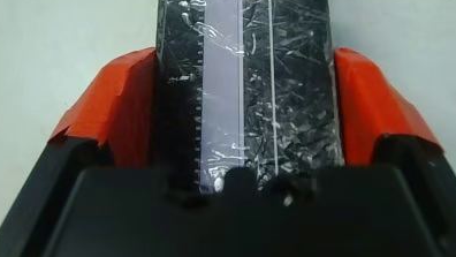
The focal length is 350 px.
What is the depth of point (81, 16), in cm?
17.6
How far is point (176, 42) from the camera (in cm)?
12.1
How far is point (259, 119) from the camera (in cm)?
10.8
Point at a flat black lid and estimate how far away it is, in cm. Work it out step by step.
Location: (244, 21)
Endpoints: (156, 46), (329, 29)
Size in pixels = √((329 - 156)² + (46 - 29)²) = 174 px
True size ≈ 6.0 cm
Distance from the camera = focal length × true size / size in pixels = 350 × 6.0 / 174 = 12.1 cm
